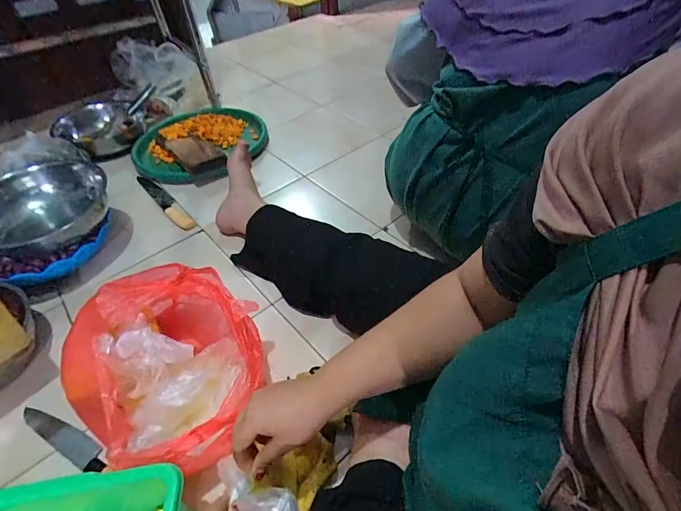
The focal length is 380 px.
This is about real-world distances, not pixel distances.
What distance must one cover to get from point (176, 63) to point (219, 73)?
13.7cm

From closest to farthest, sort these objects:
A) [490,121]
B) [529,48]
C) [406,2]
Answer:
[529,48] < [490,121] < [406,2]

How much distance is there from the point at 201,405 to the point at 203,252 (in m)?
0.384

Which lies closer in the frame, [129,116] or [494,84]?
[494,84]

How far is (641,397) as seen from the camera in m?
0.168

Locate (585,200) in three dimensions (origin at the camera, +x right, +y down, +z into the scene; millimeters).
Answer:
(138, -31, 202)

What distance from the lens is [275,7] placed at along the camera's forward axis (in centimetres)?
212.6

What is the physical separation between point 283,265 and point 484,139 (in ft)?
1.408

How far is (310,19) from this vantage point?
1.949 m

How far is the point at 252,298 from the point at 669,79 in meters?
0.692

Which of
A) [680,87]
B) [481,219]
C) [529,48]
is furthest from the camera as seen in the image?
[481,219]

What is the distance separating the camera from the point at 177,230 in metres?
0.906

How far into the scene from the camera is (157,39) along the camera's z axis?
144.1 cm

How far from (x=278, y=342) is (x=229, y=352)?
0.108 meters

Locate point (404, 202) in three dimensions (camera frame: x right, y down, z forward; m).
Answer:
(0.128, -0.105, 0.728)

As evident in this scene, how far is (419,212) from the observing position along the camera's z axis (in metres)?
0.719

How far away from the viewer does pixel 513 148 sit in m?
0.544

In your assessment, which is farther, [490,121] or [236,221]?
[236,221]

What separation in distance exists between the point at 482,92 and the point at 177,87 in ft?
3.700

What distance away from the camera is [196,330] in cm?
69.5

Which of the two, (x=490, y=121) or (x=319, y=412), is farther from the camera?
(x=490, y=121)

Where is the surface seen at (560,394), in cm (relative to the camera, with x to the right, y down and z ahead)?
(12.2, 7.7, 20.3)

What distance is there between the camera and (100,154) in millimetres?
1122
